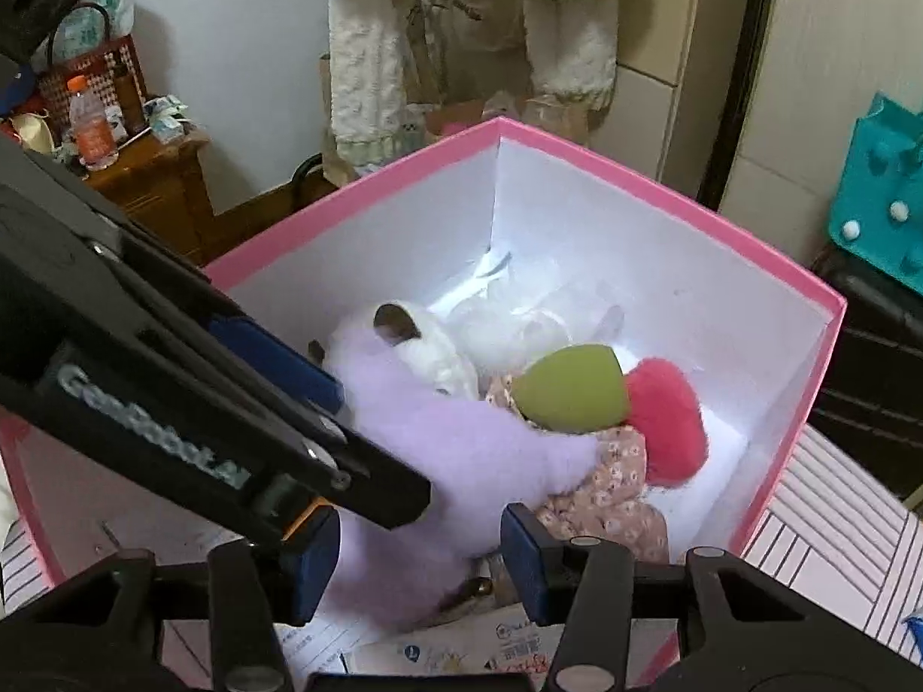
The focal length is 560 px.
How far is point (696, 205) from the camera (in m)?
0.227
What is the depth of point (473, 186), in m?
0.296
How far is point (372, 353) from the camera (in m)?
0.195
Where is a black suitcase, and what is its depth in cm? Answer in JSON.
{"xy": [880, 396], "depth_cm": 60.0}
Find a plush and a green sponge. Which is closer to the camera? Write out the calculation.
Plush: pixel (484, 460), depth ≈ 19.2 cm
Green sponge: pixel (571, 389), depth ≈ 23.6 cm
Depths: 19.2 < 23.6
Answer: plush
